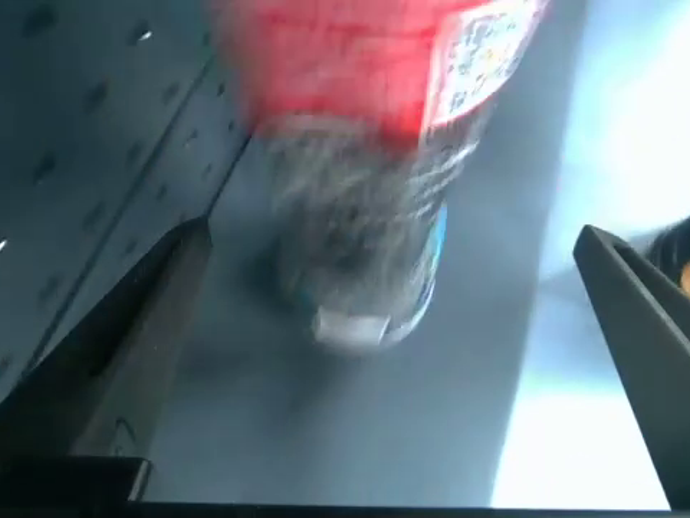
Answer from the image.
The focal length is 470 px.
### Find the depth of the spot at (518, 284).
20.7 centimeters

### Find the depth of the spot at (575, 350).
19.5 centimeters

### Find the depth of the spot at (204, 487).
17.3 centimeters

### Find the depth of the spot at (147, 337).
9.1 centimeters

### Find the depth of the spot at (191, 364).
19.1 centimeters

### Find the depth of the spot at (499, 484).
17.4 centimeters

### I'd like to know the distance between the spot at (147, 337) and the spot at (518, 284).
16.4 centimeters

